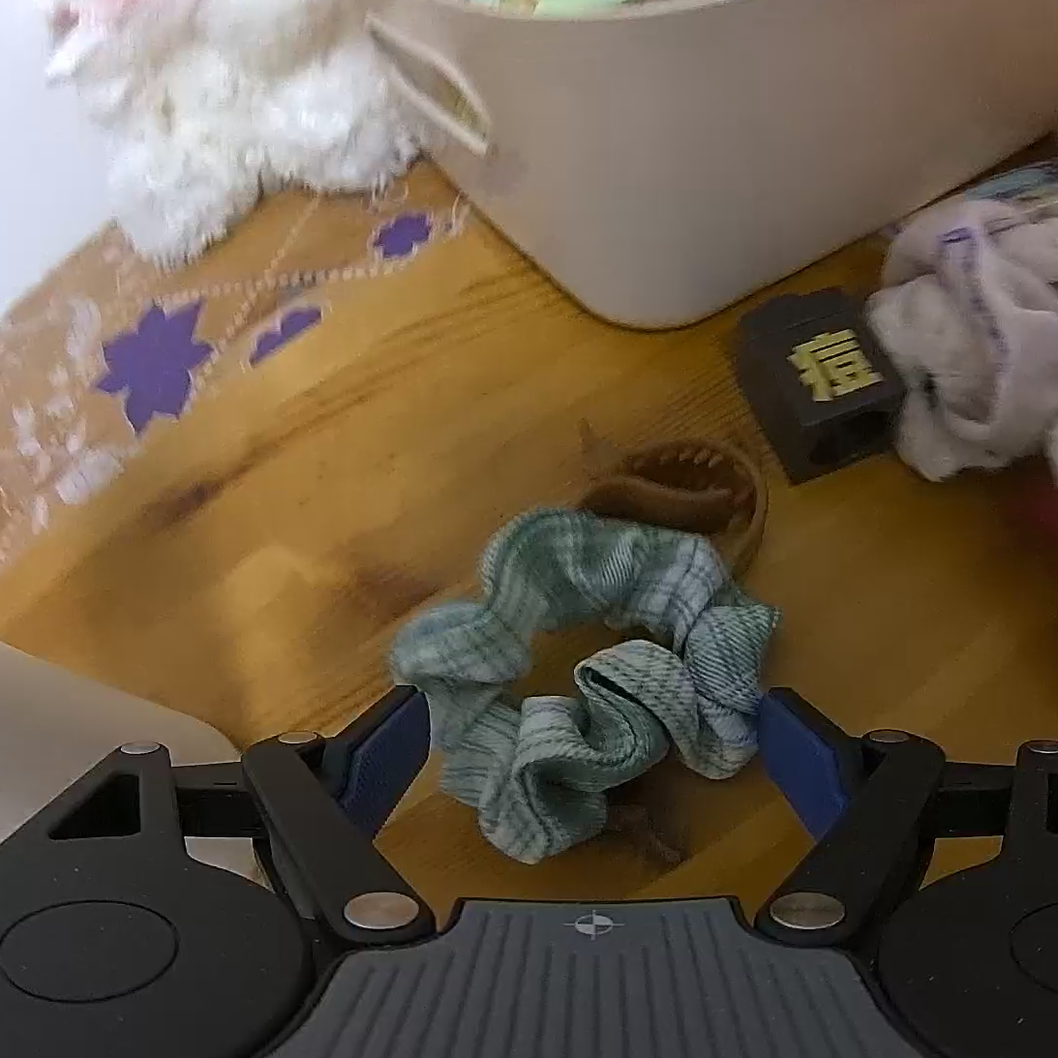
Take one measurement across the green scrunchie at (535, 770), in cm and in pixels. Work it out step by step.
Real size ~ 6.0 cm
Edge pixels: (527, 513), (642, 771)
Size in the image = sqrt((642 - 527)**2 + (771 - 513)**2) = 282 px
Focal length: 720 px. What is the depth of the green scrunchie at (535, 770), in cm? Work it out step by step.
Depth = focal length * real size / size in the image = 720 * 6.0 / 282 = 15.3 cm
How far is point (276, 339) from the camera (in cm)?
25.3
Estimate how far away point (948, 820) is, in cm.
8.5
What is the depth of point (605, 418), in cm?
21.7
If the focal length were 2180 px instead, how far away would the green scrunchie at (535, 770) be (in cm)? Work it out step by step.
Depth = focal length * real size / size in the image = 2180 * 6.0 / 282 = 46.4 cm
